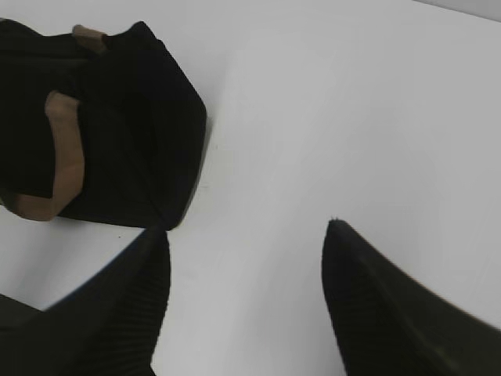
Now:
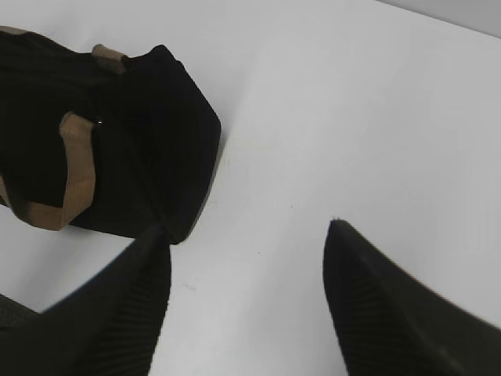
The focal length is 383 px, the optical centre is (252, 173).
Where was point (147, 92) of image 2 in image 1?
[131, 70]
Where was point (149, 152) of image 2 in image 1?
[136, 131]
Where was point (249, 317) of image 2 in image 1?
[246, 295]
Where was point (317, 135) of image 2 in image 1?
[301, 115]
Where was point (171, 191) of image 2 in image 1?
[160, 172]
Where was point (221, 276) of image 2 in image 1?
[215, 258]
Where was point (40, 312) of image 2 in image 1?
[34, 306]
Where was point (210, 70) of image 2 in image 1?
[192, 60]
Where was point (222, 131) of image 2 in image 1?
[208, 117]
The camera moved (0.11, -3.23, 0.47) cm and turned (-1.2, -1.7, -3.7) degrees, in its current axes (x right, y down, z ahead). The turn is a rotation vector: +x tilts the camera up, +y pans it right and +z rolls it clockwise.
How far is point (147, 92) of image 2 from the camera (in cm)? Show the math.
Match in image 1: (131, 70)
Lens distortion: small
Corrected for the turn = (131, 70) rotated by (1.2, 1.7, 3.7) degrees = (150, 55)
Shift in y = 55 - 92 = -37 px
Pixels from centre = 55 - 173 = -118 px
Depth = (focal length × move down - pixels from centre × move ahead) / shift = (383 × (-3.23) - (-118) × 0.47) / (-37) = (-1237.09 - (-55.46)) / (-37) = -1181.63 / (-37) = 31.9 cm
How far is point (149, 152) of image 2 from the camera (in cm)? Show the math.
Match in image 1: (136, 131)
Lens distortion: small
Corrected for the turn = (136, 131) rotated by (1.2, 1.7, 3.7) degrees = (151, 116)
Shift in y = 116 - 152 = -36 px
Pixels from centre = 116 - 173 = -57 px
Depth = (focal length × move down - pixels from centre × move ahead) / shift = (383 × (-3.23) - (-57) × 0.47) / (-36) = (-1237.09 - (-26.79)) / (-36) = -1210.3 / (-36) = 33.6 cm
